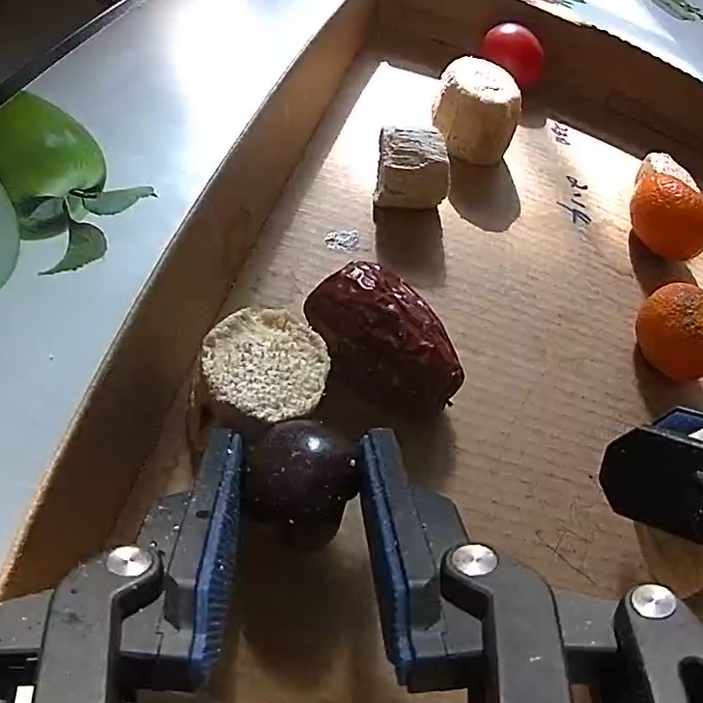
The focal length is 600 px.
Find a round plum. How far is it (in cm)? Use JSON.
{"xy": [301, 474], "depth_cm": 10.8}
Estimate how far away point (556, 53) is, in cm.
25.5
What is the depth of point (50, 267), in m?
0.16
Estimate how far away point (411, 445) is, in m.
0.15
